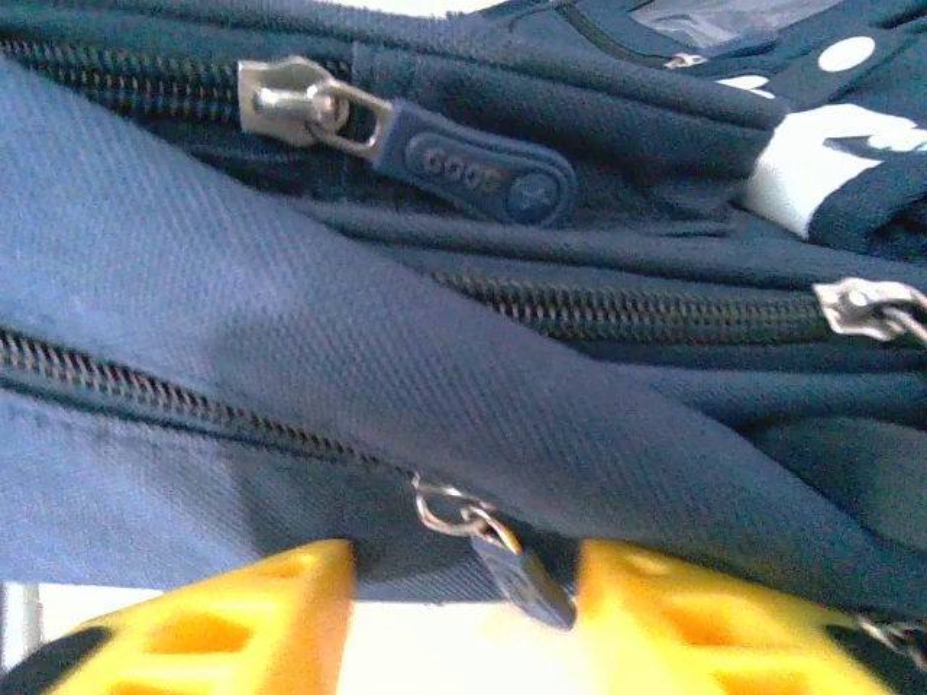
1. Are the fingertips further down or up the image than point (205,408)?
down
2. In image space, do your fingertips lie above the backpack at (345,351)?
no
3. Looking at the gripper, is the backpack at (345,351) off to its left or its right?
left
